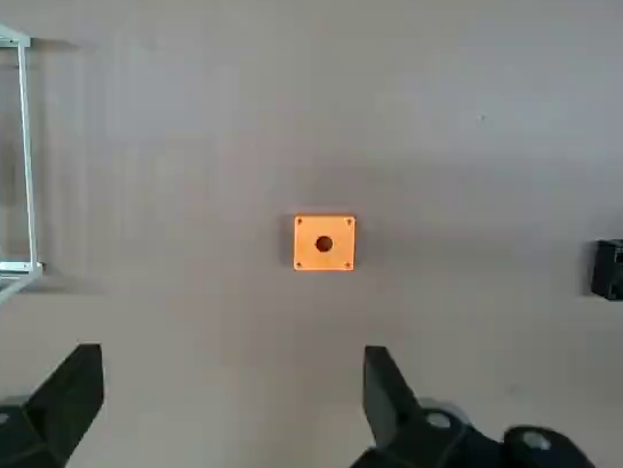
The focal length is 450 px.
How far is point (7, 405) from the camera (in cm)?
10.1
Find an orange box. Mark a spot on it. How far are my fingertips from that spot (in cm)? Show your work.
Where the fingertips would meet: at (235, 353), depth ≈ 15.6 cm
Orange box: at (324, 237), depth ≈ 58.2 cm
Ahead = object depth − fingertip depth = 58.2 − 15.6 = 42.6 cm
Right of the fingertips ≈ 9.3 cm
Down from the fingertips ≈ -1.3 cm
Straight-line distance = √(ahead² + right² + down²) = √(42.6² + 9.3² + (-1.3)²) = 43.6 cm
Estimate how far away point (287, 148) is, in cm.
59.0
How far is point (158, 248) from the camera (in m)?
0.61
